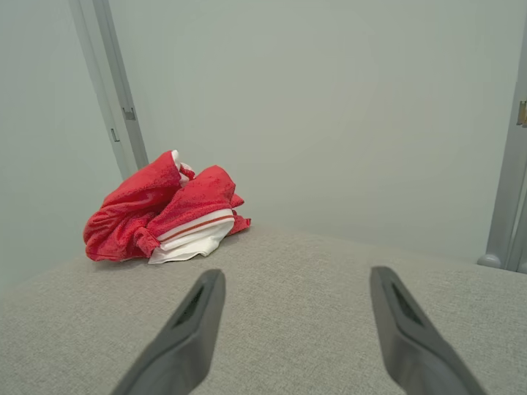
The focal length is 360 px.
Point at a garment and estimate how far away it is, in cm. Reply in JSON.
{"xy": [165, 219], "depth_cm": 45.0}
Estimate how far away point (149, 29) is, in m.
0.897
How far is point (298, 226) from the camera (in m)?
0.887
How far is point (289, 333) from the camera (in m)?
0.304
